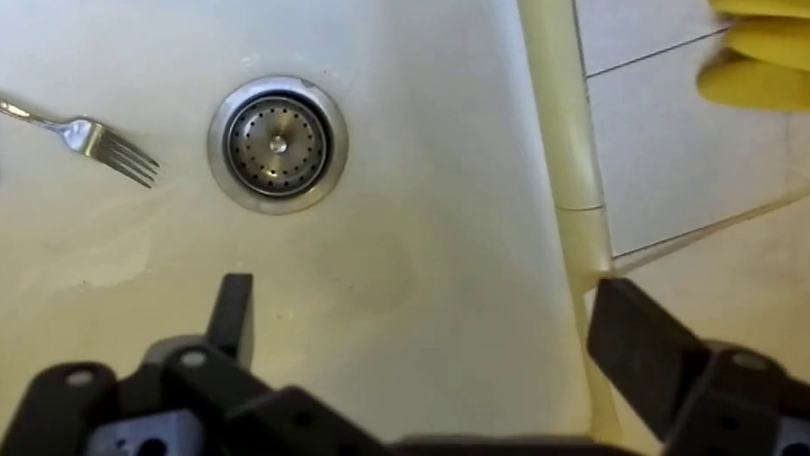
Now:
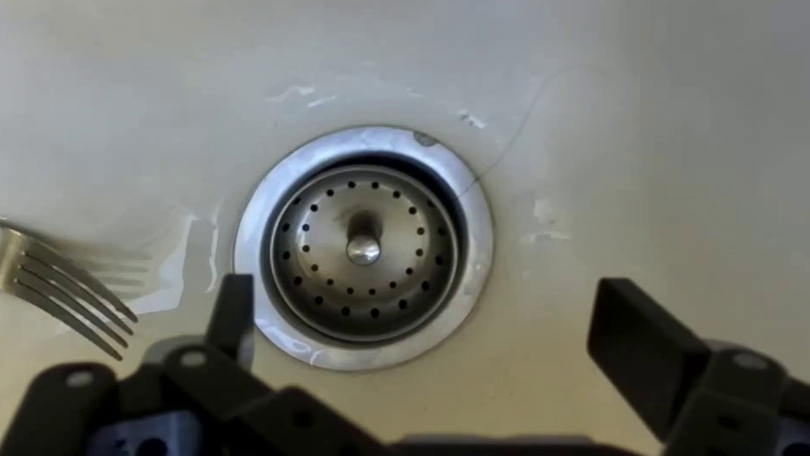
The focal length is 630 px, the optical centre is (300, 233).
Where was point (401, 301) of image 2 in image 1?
[300, 177]
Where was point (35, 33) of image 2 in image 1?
[114, 24]
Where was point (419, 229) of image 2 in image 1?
[309, 136]
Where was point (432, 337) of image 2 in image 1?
[315, 196]
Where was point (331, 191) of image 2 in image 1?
[261, 114]
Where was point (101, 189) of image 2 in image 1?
[141, 104]
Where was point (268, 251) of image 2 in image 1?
[227, 142]
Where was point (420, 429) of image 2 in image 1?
[311, 251]
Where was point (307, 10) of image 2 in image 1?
[245, 17]
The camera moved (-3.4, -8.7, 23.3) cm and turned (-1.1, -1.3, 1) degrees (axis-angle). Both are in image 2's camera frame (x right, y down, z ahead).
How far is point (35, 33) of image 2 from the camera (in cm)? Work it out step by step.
Match in image 1: (114, 24)
Lens distortion: small
Corrected for the turn = (114, 24) rotated by (1.1, 1.3, -1) degrees = (125, 15)
Shift in x = 125 - 35 = 90 px
Pixels from centre = 125 - 300 = -175 px
Depth = (focal length * move right - pixels from centre * move ahead) / shift = (630 * (-3.4) - (-175) * 23.3) / 90 = (-2142 - (-4077.5)) / 90 = 1935.5 / 90 = 21.5 cm
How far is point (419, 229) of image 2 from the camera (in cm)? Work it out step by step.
Match in image 1: (309, 136)
Lens distortion: small
Corrected for the turn = (309, 136) rotated by (1.1, 1.3, -1) degrees = (322, 123)
Shift in y = 123 - 229 = -106 px
Pixels from centre = 123 - 233 = -110 px
Depth = (focal length * move down - pixels from centre * move ahead) / shift = (630 * (-8.7) - (-110) * 23.3) / (-106) = (-5481 - (-2563)) / (-106) = -2918 / (-106) = 27.5 cm
